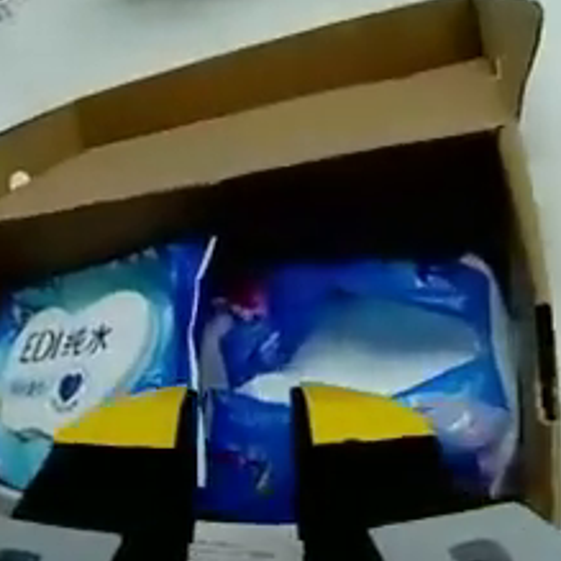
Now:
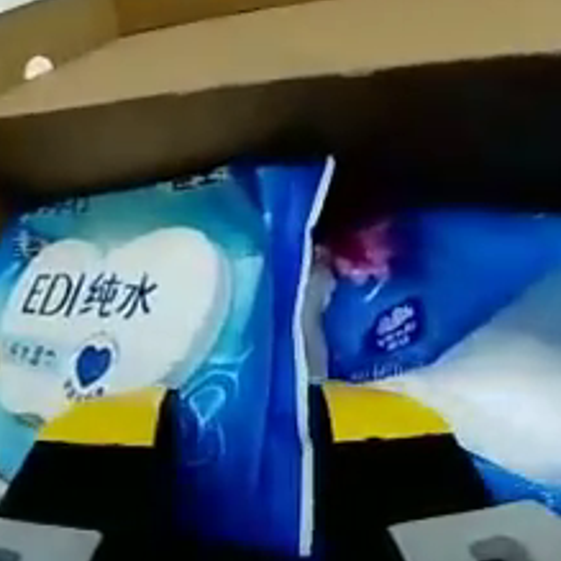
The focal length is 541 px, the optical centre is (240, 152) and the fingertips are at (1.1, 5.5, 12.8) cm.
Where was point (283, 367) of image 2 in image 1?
[184, 378]
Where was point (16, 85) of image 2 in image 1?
[4, 195]
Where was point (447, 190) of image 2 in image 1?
[300, 251]
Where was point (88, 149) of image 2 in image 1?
[58, 240]
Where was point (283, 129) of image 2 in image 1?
[187, 219]
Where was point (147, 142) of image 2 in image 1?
[100, 233]
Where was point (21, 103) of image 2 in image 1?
[10, 209]
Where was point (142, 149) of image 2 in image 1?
[96, 238]
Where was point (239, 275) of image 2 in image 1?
[164, 319]
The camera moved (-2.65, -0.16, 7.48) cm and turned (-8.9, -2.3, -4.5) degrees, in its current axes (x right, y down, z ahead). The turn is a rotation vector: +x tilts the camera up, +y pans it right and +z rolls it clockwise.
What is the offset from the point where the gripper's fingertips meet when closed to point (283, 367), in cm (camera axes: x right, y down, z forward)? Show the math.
In image 1: (184, 378)
Lens distortion: noticeable, but triangulation still works here
With the camera's turn undone = (184, 378) rotated by (8.9, 2.3, 4.5) degrees = (195, 280)
Disparity in x = 195 − 283 = -88 px
Pixels from centre = 195 − 240 = -45 px
Depth = (focal length × move right − pixels from centre × move ahead) ÷ disparity = (541 × (-2.65) − (-45) × 7.48) ÷ (-88) = (-1433.65 − (-336.6)) ÷ (-88) = -1097.05 ÷ (-88) = 12.5 cm
Right of the camera ≈ 1.0 cm
Down from the camera ≈ 5.2 cm
From the fingertips = (right, down, depth) − fingertips = (1.0, 5.2, 12.5) − (1.1, 5.5, 12.8) = (-0.1, -0.3, -0.3) cm
Between the fingers? yes
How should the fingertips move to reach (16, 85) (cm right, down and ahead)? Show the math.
In image 1: (4, 195)
Lens distortion: too large to triangulate
Estimated depth ≈ 25.5 cm
Right of the camera ≈ -11.3 cm
Down from the camera ≈ -3.4 cm
From the fingertips = (right, down, depth) − fingertips = (-11.3, -3.4, 25.5) − (1.1, 5.5, 12.8) = (-12.4, -8.9, 12.7) cm
Between the fingers? no
